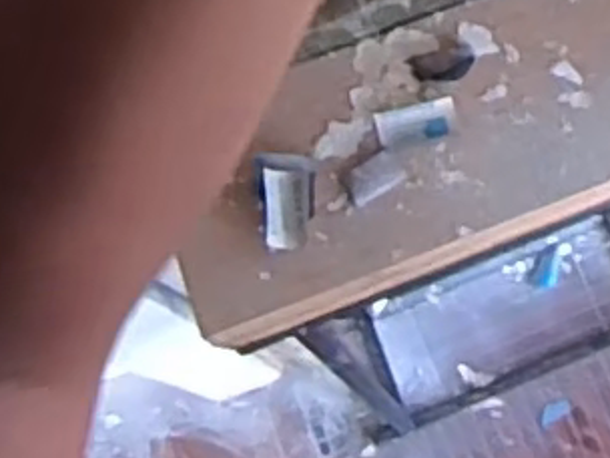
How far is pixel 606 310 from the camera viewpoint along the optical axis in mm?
2536

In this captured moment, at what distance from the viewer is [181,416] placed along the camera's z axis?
8.651 feet

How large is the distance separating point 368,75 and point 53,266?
3.980ft

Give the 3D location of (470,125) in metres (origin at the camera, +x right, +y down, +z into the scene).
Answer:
(0.207, -0.130, 1.403)

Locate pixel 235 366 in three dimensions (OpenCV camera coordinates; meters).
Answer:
(-0.145, 0.305, 2.607)

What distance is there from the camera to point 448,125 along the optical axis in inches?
55.50

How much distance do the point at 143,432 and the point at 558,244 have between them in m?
1.023

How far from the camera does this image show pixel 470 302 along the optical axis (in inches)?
102.12

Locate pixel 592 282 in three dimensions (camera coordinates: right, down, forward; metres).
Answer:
(0.664, 0.124, 2.550)

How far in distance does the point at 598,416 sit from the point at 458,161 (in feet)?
4.267

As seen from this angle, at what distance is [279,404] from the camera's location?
8.554 feet

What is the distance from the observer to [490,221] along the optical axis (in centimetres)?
137.9

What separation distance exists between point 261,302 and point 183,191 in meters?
1.118

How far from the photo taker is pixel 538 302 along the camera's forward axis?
256.3cm

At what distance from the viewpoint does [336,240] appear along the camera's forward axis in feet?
4.567

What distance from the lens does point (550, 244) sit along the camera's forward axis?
2584 mm
